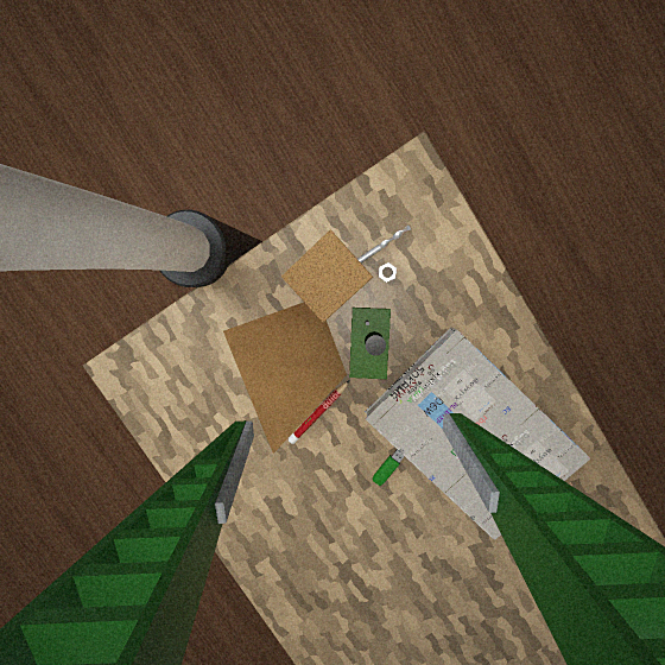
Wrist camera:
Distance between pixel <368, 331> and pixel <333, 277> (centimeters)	15.8
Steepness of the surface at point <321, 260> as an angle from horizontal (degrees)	0
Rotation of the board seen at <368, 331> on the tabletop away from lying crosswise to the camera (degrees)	88
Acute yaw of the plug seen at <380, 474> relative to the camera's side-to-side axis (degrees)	54
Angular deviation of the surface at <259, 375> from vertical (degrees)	18
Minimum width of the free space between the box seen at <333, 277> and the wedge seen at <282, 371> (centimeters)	0.5
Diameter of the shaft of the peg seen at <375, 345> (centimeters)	2.3
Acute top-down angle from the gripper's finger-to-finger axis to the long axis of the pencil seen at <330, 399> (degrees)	46
